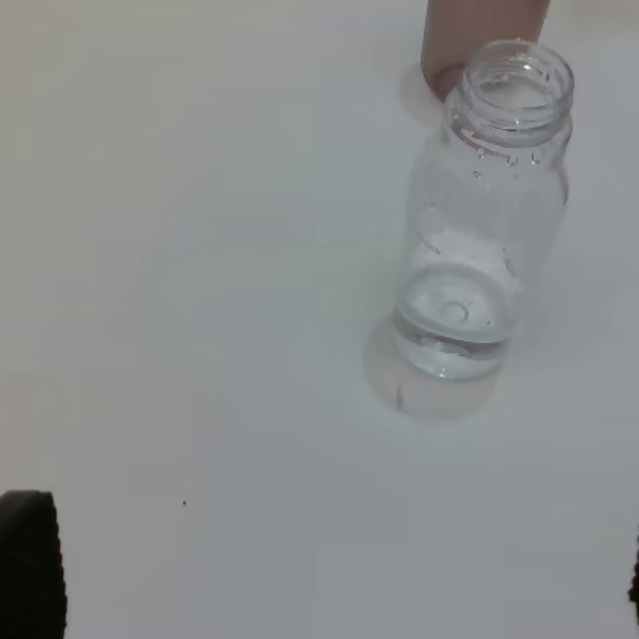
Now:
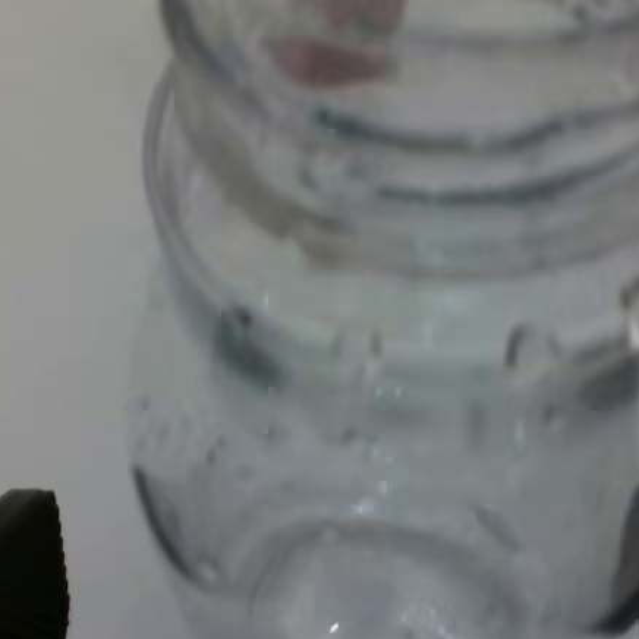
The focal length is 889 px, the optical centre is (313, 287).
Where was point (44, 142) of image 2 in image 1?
[347, 114]
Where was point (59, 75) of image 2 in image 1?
[357, 78]
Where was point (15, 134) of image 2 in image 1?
[333, 106]
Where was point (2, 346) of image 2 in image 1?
[323, 204]
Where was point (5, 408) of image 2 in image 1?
[323, 229]
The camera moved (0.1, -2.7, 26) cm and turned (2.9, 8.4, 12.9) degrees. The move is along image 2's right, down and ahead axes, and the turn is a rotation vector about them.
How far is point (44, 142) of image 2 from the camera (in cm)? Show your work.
In image 1: (347, 114)
Lens distortion: small
With the camera's turn undone = (347, 114) rotated by (-2.9, -8.4, -12.9) degrees = (183, 170)
Parallax in x = 183 − 44 = 139 px
Pixels from centre = 183 − 313 = -130 px
Depth = (focal length × move right − pixels from centre × move ahead) ÷ parallax = (889 × 0.1 − (-130) × 26) ÷ 139 = (88.9 − (-3380)) ÷ 139 = 3468.9 ÷ 139 = 25.0 cm
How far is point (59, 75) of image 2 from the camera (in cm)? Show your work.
In image 1: (357, 78)
Lens distortion: small
With the camera's turn undone = (357, 78) rotated by (-2.9, -8.4, -12.9) degrees = (185, 133)
Parallax in x = 185 − 59 = 126 px
Pixels from centre = 185 − 313 = -128 px
Depth = (focal length × move right − pixels from centre × move ahead) ÷ parallax = (889 × 0.1 − (-128) × 26) ÷ 126 = (88.9 − (-3328)) ÷ 126 = 3416.9 ÷ 126 = 27.1 cm
